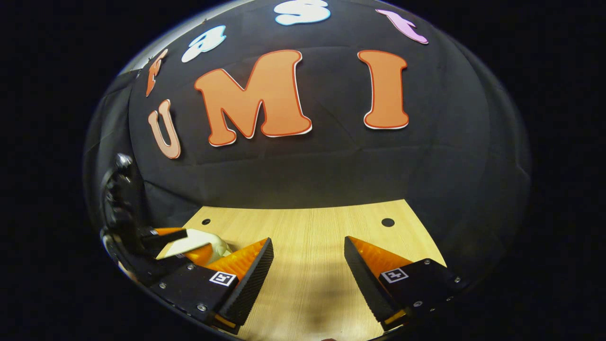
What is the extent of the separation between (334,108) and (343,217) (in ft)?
1.529

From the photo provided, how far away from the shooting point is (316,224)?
1.908ft

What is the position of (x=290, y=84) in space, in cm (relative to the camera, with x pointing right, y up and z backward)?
(-3.5, 28.2, -34.8)

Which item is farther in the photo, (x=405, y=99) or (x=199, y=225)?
(x=199, y=225)

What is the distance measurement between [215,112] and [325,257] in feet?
2.107

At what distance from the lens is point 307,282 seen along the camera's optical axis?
0.340 meters

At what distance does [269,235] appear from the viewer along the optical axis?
55.4 centimetres

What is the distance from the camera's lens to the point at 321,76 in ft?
1.094

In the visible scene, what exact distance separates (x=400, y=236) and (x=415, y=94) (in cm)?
56.0

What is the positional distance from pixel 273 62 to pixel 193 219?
2.985ft

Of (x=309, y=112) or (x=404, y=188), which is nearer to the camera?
(x=309, y=112)

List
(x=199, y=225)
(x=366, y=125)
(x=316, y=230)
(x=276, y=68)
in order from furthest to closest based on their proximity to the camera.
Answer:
1. (x=199, y=225)
2. (x=316, y=230)
3. (x=366, y=125)
4. (x=276, y=68)

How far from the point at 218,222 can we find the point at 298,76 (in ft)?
2.507

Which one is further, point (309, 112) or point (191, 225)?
point (191, 225)

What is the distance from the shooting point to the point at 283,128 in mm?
432

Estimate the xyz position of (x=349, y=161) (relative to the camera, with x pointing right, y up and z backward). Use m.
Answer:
(0.153, 0.052, -0.500)

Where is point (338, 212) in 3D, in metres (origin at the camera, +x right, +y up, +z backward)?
(0.148, -0.183, -0.628)

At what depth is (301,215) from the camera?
25.53 inches

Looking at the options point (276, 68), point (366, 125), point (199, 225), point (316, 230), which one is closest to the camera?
point (276, 68)

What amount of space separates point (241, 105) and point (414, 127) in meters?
0.561

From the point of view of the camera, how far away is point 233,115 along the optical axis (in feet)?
1.331

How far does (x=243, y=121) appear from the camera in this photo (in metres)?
0.417

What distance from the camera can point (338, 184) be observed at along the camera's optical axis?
0.568 metres
